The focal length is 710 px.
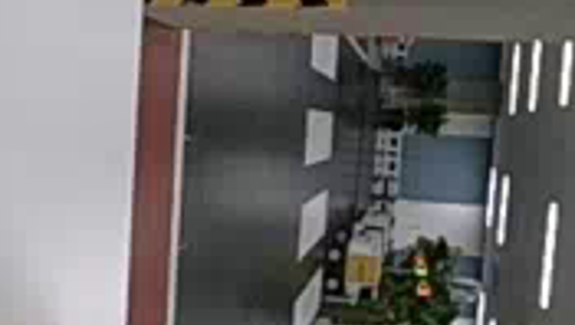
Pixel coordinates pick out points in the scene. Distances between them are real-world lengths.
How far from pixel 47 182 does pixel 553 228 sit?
847.7 cm

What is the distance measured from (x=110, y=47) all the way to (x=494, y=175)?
12292 mm

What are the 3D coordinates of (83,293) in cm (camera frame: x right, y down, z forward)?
(-15.9, 10.3, 54.6)

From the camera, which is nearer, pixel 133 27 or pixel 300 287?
pixel 133 27

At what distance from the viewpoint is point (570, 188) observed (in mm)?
7635

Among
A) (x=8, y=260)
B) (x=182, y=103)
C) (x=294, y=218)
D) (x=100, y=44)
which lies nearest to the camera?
(x=8, y=260)

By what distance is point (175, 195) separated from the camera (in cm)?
319.8

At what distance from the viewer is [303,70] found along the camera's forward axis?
6.438 meters

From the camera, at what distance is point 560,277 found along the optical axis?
7.667m

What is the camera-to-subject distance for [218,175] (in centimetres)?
388.8

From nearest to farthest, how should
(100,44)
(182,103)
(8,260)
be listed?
(8,260)
(100,44)
(182,103)

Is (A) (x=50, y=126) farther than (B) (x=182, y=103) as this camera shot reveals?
No

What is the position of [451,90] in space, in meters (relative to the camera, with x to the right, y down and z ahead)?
(2.943, -1.301, 13.054)

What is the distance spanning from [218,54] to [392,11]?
160.7 centimetres

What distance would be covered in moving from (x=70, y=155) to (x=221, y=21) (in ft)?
7.209

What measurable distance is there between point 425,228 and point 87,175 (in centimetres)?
1202.3

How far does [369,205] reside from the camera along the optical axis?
12663 millimetres

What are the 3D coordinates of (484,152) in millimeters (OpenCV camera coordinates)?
(3266, -159, 12060)

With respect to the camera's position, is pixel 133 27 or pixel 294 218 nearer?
pixel 133 27

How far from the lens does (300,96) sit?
6.415m

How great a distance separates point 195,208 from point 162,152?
23.23 inches

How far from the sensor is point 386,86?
525.74 inches

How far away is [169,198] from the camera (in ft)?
10.177
